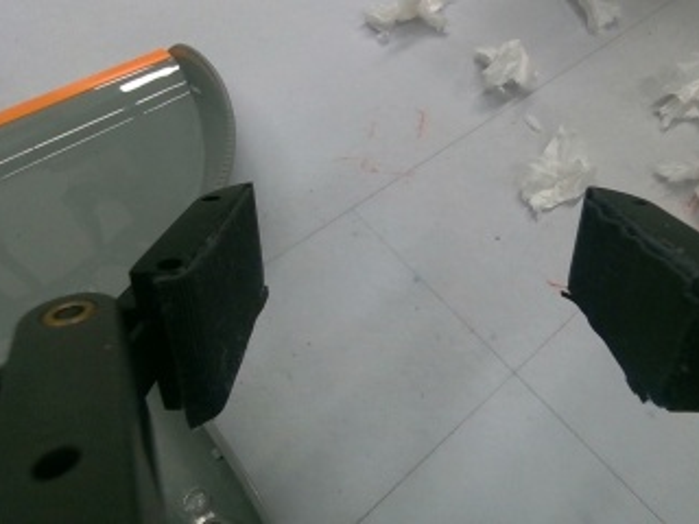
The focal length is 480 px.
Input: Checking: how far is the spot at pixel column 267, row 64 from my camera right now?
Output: 25.1 cm.
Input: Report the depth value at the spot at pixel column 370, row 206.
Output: 20.3 cm.
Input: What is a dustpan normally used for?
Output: It is used to collect dirt and debris that has been swept up.
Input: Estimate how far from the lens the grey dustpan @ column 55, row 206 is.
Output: 20.7 cm.
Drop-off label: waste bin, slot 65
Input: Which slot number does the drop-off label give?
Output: Slot 65
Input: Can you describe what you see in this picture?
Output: Two black gripper fingers hang over a pale surface marked with thin lines, with crumpled white scraps at the upper right and a grey dustpan-like object with an orange edge on the left.
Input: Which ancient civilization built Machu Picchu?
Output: The Inca
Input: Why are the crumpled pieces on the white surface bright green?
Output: They aren't green; the crumpled pieces are white.
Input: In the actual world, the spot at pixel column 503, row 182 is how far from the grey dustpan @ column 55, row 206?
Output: 19.1 cm.
